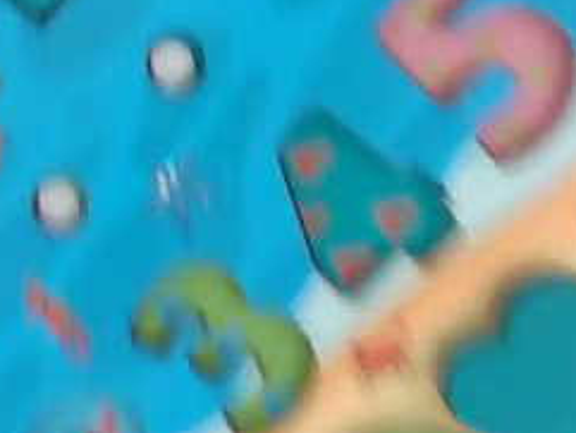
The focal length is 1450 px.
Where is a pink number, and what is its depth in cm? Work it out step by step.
Location: (443, 53)
Edge pixels: (438, 97), (526, 9)
Span in pixels = √((526 − 438)² + (97 − 9)²) = 124 px
Actual span ≈ 2.3 cm
Depth = focal length × actual span / span in pixels = 1450 × 2.3 / 124 = 26.9 cm
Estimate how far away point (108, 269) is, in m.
0.289
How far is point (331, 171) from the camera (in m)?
0.278
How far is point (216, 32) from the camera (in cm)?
28.1
